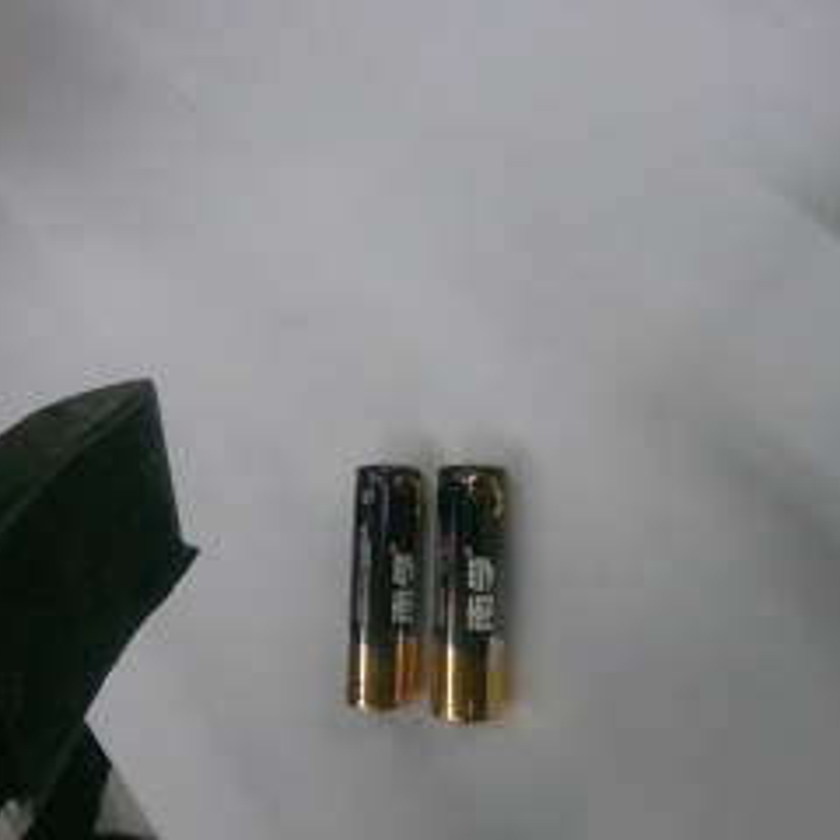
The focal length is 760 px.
the small battery at (467,684) depth value:
14.5 cm.
the small battery at (467,684) aperture needed:
1.3 cm.
the small battery at (467,684) estimated length:
4.9 cm.
